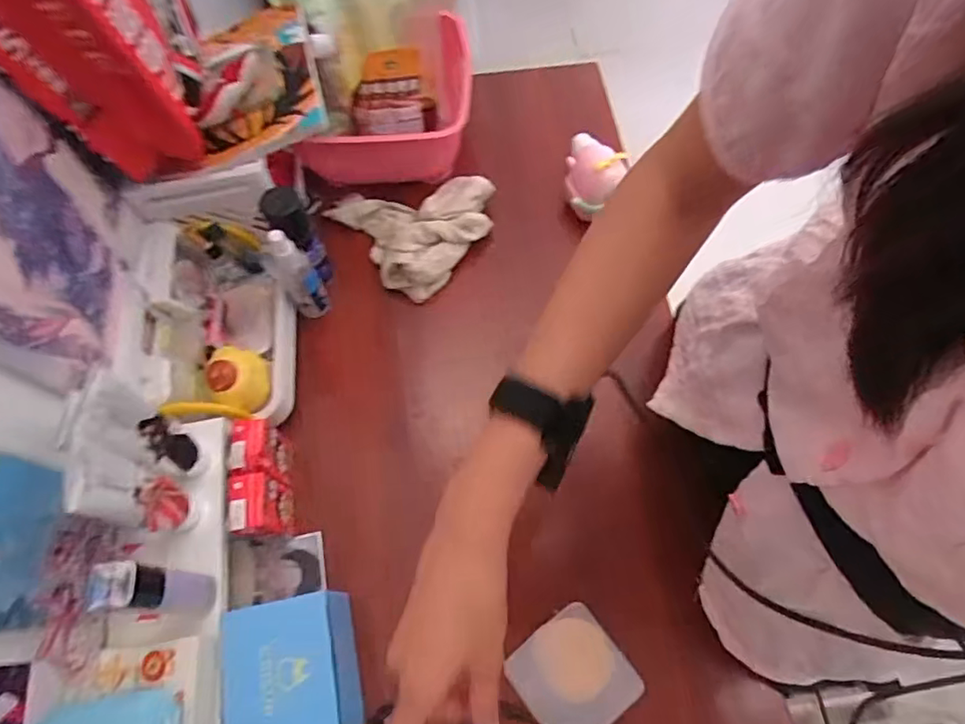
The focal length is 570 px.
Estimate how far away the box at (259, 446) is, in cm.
57.7
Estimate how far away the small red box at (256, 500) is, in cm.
55.2
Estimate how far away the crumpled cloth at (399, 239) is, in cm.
71.9
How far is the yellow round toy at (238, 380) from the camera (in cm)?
60.1
